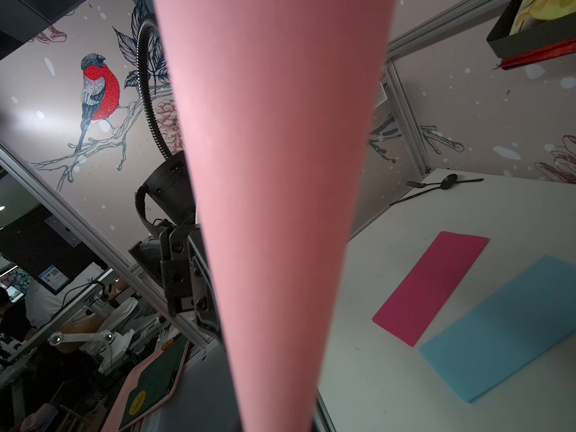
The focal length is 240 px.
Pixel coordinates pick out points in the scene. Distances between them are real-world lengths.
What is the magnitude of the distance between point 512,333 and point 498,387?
93 mm

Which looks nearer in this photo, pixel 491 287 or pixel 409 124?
pixel 491 287

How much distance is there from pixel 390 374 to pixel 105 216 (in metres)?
0.818

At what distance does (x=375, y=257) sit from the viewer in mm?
741

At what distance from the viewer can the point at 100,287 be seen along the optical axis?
2.679 feet

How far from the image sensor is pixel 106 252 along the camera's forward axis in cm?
68.7

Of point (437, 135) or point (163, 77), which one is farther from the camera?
point (437, 135)

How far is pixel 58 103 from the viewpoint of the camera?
1.936 ft

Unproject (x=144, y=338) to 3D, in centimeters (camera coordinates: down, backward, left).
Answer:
(58.4, -119.2, 73.4)

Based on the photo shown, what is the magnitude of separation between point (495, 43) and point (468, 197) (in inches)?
15.99

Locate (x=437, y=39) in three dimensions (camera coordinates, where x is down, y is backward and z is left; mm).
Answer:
(-429, -655, -387)

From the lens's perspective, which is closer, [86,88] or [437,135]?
[86,88]

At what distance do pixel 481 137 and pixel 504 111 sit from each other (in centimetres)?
9.5

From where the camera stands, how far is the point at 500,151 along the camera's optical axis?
0.707 meters

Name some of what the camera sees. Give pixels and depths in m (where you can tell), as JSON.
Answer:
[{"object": "magenta sheet", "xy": [429, 287], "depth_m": 0.576}, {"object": "paper", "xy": [279, 187]}, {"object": "blue sheet", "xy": [522, 337], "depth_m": 0.426}]

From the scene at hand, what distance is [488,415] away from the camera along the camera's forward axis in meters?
0.381

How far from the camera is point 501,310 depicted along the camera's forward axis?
46.9cm

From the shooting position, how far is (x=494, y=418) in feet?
1.230
